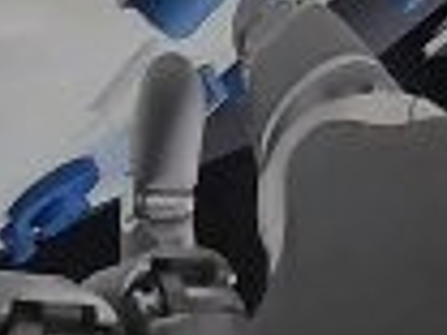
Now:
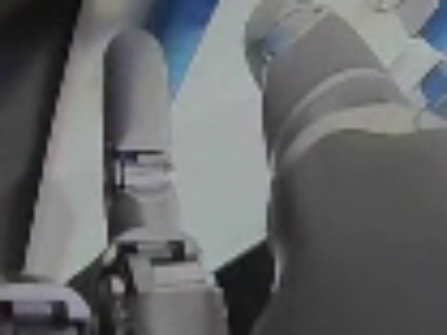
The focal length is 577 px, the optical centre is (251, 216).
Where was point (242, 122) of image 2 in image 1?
out of view
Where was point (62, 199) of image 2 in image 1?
out of view
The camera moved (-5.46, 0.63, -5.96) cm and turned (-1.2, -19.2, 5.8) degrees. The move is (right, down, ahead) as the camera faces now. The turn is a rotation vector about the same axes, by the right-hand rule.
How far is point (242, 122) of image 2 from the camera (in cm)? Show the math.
Match in image 1: out of view, so can't triangulate
Depth by eye ≈ 24.2 cm
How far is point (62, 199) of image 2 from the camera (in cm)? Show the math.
Match in image 1: out of view, so can't triangulate
Depth by eye ≈ 18.5 cm
